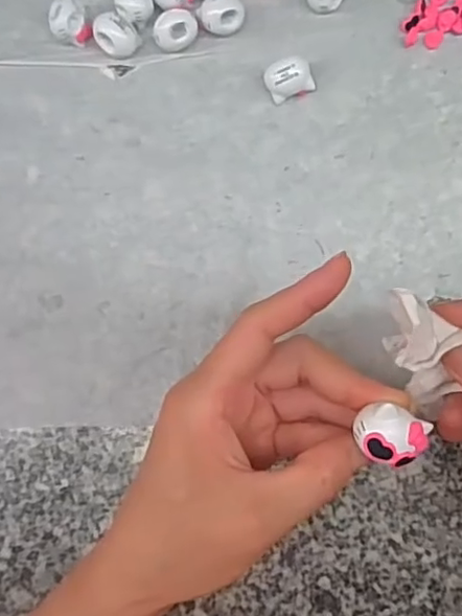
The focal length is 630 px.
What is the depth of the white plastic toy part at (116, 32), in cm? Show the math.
Endpoints: (116, 13), (116, 60)
Physical span: about 2.7 cm
Span in the image = 60 - 13 = 47 px
Depth = focal length * physical span / span in the image = 630 * 2.7 / 47 = 36.2 cm
